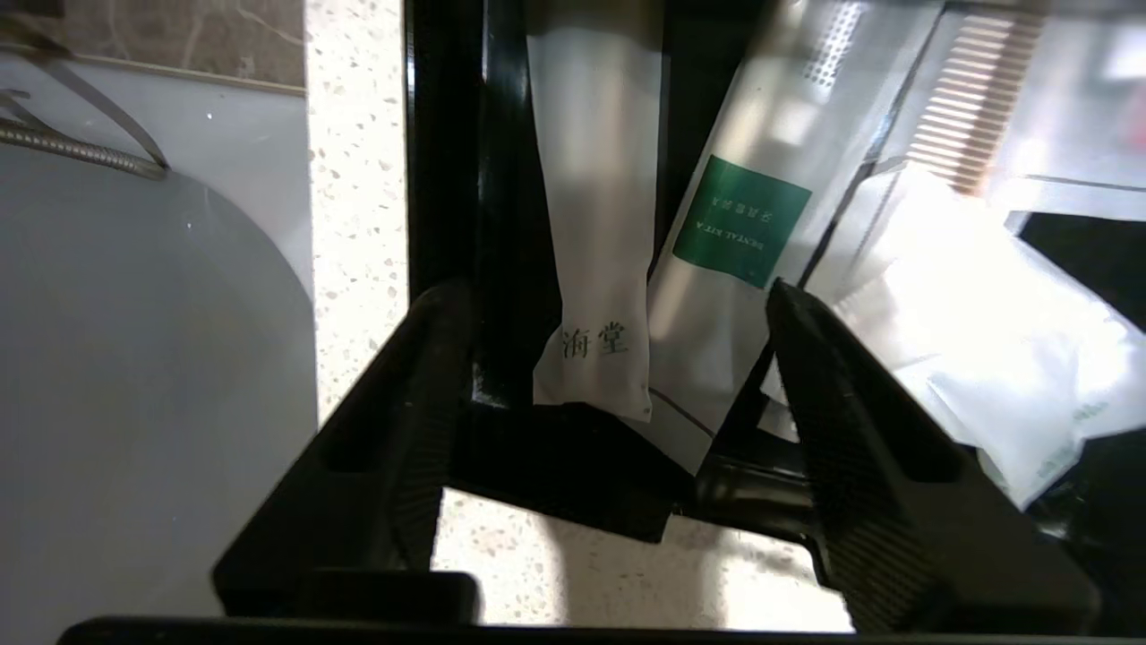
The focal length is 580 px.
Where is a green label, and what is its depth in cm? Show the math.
Pixel: (744, 224)
Edges: (720, 272), (760, 174)
Size in the image = sqrt((760 - 720)^2 + (272 - 174)^2) = 106 px
Actual size ≈ 2.7 cm
Depth = focal length * actual size / size in the image = 580 * 2.7 / 106 = 14.8 cm
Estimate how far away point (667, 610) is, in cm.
23.5
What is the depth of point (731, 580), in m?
0.222
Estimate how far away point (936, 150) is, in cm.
14.0
